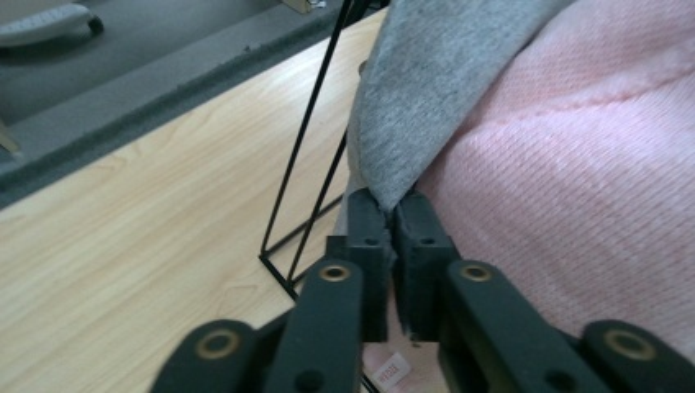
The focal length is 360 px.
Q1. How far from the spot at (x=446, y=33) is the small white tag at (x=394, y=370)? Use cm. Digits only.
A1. 14.9

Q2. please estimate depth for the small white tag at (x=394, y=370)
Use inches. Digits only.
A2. 6.8

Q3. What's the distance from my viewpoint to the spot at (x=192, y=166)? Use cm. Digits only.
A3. 30.4

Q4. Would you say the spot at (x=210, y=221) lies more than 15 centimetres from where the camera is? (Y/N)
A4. Y

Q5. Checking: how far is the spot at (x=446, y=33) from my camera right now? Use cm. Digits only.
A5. 9.6

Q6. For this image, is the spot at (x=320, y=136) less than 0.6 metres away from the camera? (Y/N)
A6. Y

